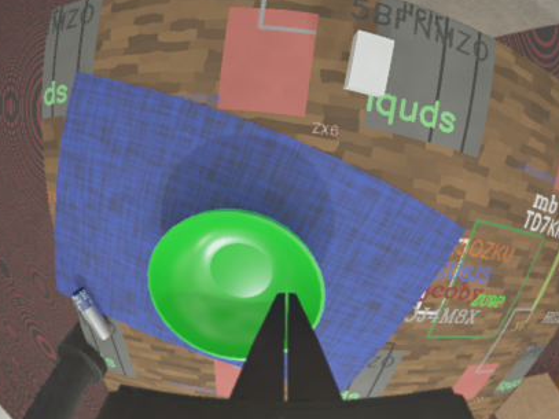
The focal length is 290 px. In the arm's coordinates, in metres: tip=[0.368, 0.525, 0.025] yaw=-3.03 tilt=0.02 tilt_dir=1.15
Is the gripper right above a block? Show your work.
Block: at (368, 63)
Spot straight below the gripper: (288, 233)
Gap right in the image ~ 0.059 m
Gap up in the image ~ 0.131 m
Image right, in the arm's axes = (cos(yaw), sin(yaw)) = (cos(-3.03), sin(-3.03)) = (-0.994, -0.111)
Image up, in the arm's axes = (-sin(yaw), cos(yaw)) = (0.111, -0.994)
Move = gap right * image right + gap up * image up = 0.059 * (-0.994, -0.111) + 0.131 * (0.111, -0.994) = (-0.044, -0.137) m
Goal = tip + move = (0.368, 0.525) + (-0.044, -0.137) = (0.324, 0.388) m
Length of the move = sqrt((-0.044)**2 + (-0.137)**2) = 0.144 m
Lined up (within 0.02 m)? 0.144 >= 0.02, so no
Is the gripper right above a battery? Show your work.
Battery: at (91, 313)
Spot straight below the gripper: (288, 233)
Gap right in the image ~ -0.240 m
Gap up in the image ~ -0.115 m
Image right, in the arm's axes = (cos(yaw), sin(yaw)) = (cos(-3.03), sin(-3.03)) = (-0.994, -0.111)
Image up, in the arm's axes = (-sin(yaw), cos(yaw)) = (0.111, -0.994)
Move = gap right * image right + gap up * image up = -0.240 * (-0.994, -0.111) + (-0.115) * (0.111, -0.994) = (0.226, 0.141) m
Goal = tip + move = (0.368, 0.525) + (0.226, 0.141) = (0.594, 0.666) m
Length of the move = sqrt(0.226**2 + 0.141**2) = 0.266 m
Lined up (within 0.02 m)? 0.266 >= 0.02, so no
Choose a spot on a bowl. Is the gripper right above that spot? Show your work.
Bowl: at (230, 278)
Spot straight below the gripper: (288, 233)
Gap right in the image ~ -0.057 m
Gap up in the image ~ -0.063 m
Image right, in the arm's axes = (cos(yaw), sin(yaw)) = (cos(-3.03), sin(-3.03)) = (-0.994, -0.111)
Image up, in the arm's axes = (-sin(yaw), cos(yaw)) = (0.111, -0.994)
Move = gap right * image right + gap up * image up = -0.057 * (-0.994, -0.111) + (-0.063) * (0.111, -0.994) = (0.050, 0.069) m
Goal = tip + move = (0.368, 0.525) + (0.050, 0.069) = (0.418, 0.594) m
Length of the move = sqrt(0.050**2 + 0.069**2) = 0.085 m
Lined up (within 0.02 m)? 0.085 >= 0.02, so no
